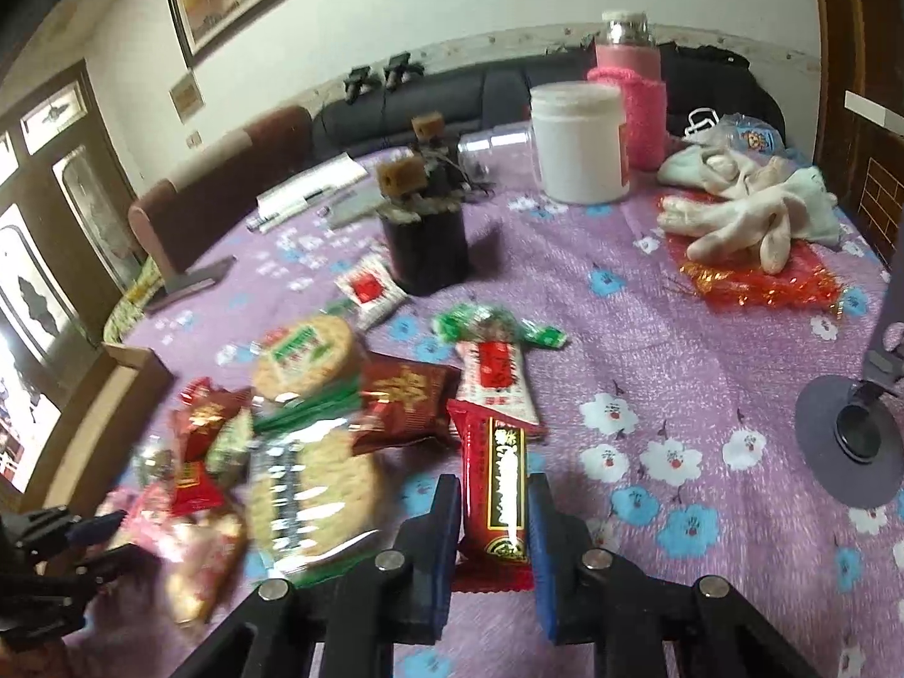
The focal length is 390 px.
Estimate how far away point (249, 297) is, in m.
0.336
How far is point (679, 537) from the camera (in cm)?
13.3
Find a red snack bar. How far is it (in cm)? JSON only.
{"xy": [499, 489], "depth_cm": 11.3}
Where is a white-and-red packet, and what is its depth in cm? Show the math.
Position in the image: (496, 380)
Endpoints: (459, 384), (526, 383)
Size in the image = sqrt((526 - 459)^2 + (384 - 383)^2) = 67 px
Actual size ≈ 3.2 cm
Depth = focal length * actual size / size in the image = 390 * 3.2 / 67 = 18.6 cm
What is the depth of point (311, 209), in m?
0.474
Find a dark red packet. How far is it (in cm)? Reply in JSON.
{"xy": [405, 402], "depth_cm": 17.1}
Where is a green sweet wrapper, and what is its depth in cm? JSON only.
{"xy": [489, 326], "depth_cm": 20.3}
